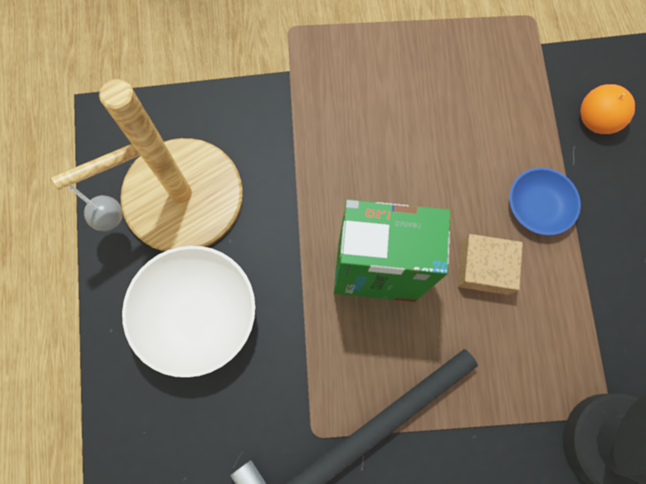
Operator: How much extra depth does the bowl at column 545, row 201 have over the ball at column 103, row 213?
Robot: roughly 10.4 centimeters
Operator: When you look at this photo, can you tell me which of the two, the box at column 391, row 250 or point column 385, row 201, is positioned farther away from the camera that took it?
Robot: point column 385, row 201
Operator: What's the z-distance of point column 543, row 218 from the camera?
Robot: roughly 70.9 centimeters
